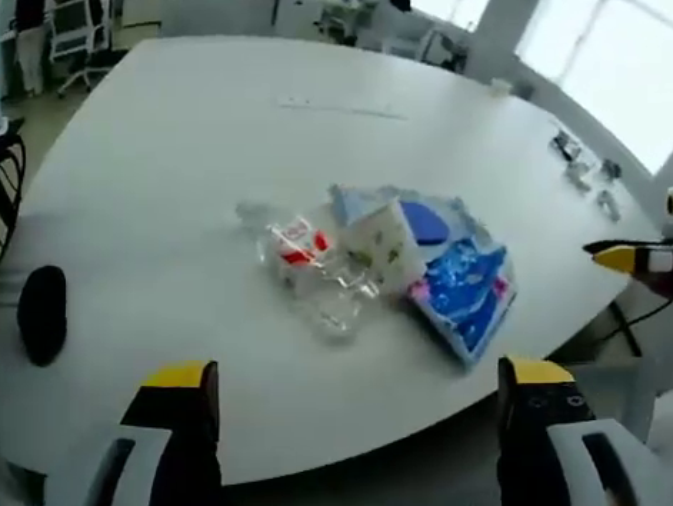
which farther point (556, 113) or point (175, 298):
point (556, 113)
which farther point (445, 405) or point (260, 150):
point (260, 150)
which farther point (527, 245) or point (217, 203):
point (527, 245)
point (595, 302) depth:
16.5 inches
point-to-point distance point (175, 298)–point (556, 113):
112.7 inches
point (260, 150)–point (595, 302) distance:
26.0 inches
